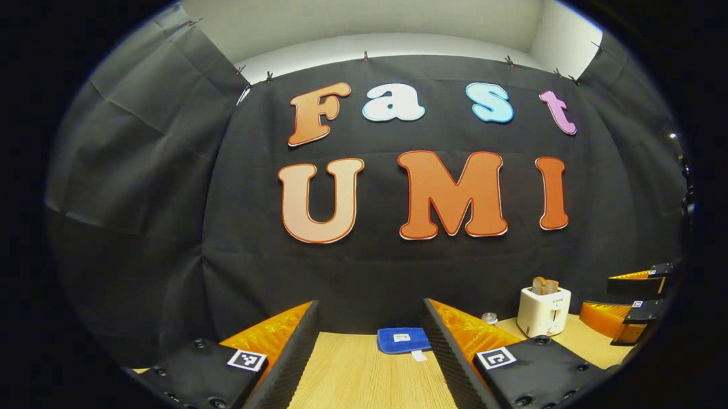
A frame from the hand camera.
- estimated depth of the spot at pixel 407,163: 27 in
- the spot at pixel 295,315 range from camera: 5 in
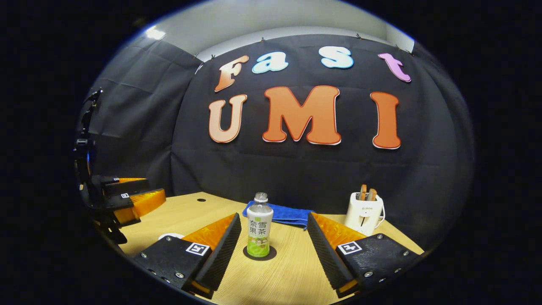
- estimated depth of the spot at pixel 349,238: 3 in
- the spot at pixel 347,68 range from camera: 19 in
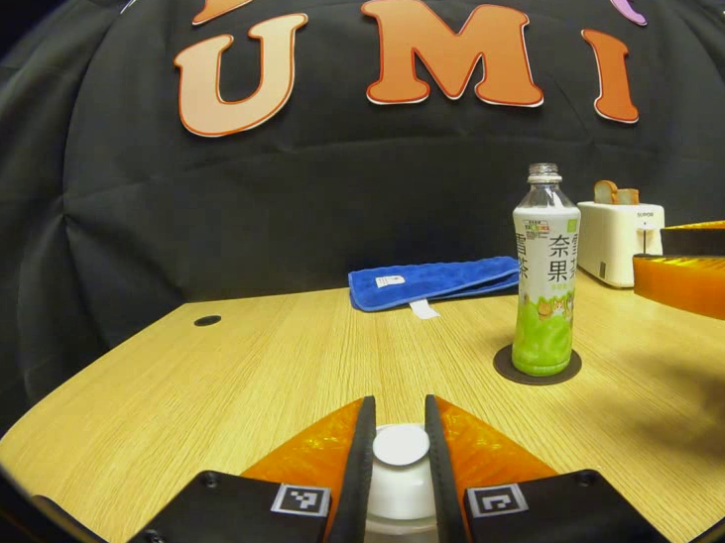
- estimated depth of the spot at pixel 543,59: 18 in
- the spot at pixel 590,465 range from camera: 5 in
